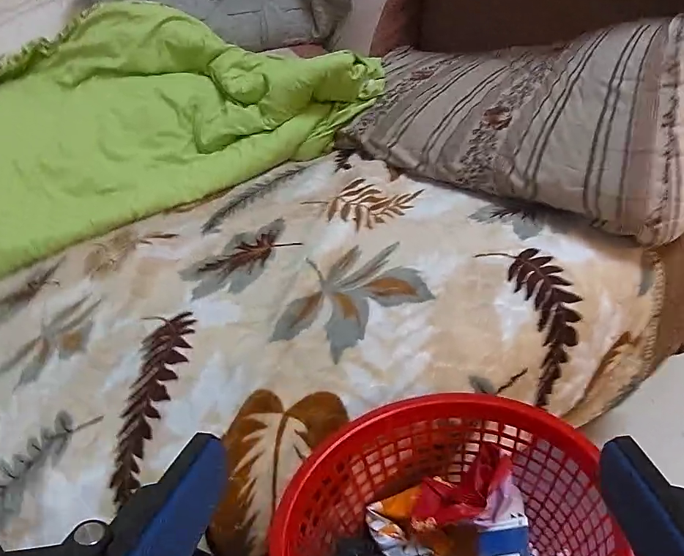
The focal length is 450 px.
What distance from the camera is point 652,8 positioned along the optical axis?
429 mm

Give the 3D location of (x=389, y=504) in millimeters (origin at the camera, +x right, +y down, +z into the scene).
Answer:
(31, 167, 301)

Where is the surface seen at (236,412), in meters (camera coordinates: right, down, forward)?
(-0.082, 0.099, 0.324)

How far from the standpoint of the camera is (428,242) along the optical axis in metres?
0.485

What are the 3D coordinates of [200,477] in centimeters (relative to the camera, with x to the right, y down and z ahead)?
(-3.6, 4.7, 9.7)

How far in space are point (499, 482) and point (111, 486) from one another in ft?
0.919

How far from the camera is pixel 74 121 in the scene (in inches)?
28.91

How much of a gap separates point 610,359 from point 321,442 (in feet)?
1.081

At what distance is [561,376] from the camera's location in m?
0.380

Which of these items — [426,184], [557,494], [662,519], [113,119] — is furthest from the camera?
[113,119]

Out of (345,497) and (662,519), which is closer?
(662,519)

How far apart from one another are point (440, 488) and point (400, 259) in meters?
0.242

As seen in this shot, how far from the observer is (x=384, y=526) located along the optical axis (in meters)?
0.295

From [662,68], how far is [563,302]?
1.018ft

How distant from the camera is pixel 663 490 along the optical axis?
68 millimetres

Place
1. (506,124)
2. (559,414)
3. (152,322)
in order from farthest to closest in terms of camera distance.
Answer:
(506,124), (152,322), (559,414)

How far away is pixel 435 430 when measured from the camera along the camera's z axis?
0.990ft

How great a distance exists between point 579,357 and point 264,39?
38.12 inches

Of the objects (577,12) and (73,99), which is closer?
(577,12)

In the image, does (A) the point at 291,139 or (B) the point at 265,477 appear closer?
(B) the point at 265,477

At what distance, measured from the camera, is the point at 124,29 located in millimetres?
770

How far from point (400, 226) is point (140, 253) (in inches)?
13.19

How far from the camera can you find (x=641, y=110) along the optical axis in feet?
1.271
